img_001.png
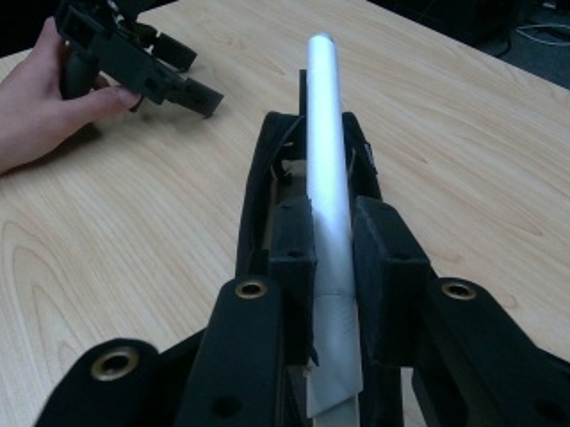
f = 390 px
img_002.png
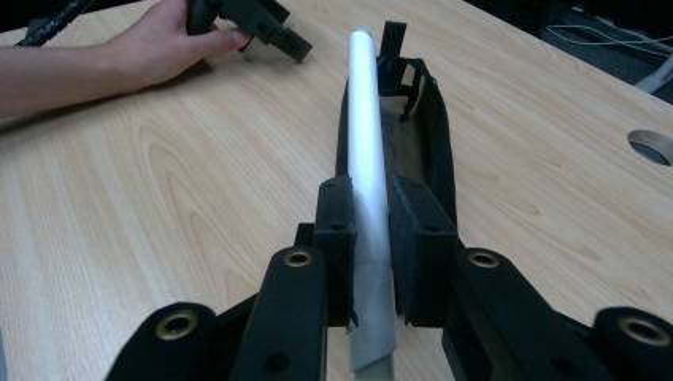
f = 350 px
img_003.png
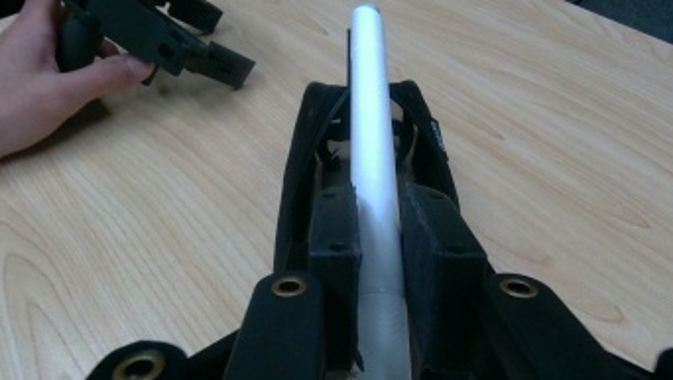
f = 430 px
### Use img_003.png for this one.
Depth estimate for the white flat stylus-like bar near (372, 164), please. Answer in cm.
13.3

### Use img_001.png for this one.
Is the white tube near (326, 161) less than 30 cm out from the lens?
yes

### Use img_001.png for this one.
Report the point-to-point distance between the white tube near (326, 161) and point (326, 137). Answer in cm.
1.5

